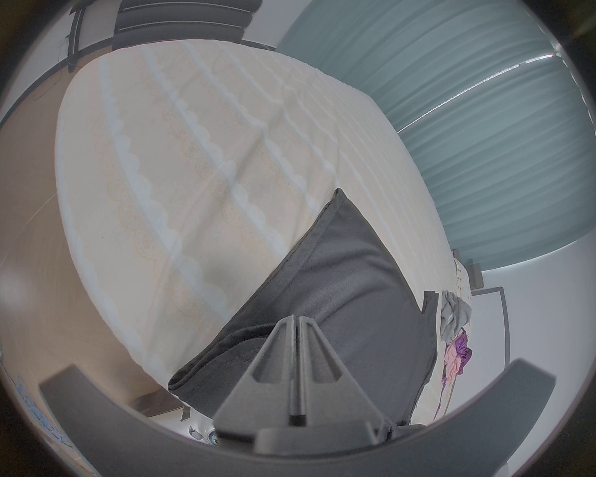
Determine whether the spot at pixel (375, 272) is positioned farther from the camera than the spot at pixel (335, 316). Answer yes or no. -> yes
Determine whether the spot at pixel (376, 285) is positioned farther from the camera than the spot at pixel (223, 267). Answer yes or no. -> yes
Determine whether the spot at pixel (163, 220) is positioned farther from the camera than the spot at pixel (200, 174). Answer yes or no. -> no
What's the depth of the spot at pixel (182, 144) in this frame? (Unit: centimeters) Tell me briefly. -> Maybe 12.4 cm.
